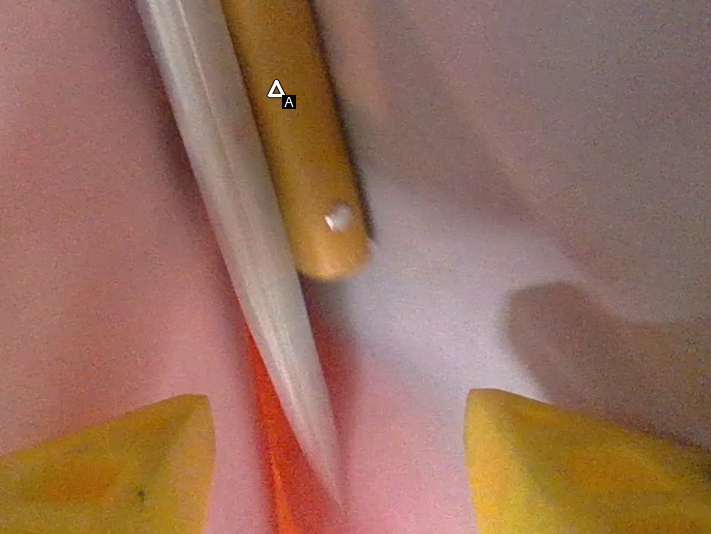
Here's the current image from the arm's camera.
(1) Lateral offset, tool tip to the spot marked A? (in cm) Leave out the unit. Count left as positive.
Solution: 1.0
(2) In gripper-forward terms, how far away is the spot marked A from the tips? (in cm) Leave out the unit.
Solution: 2.0
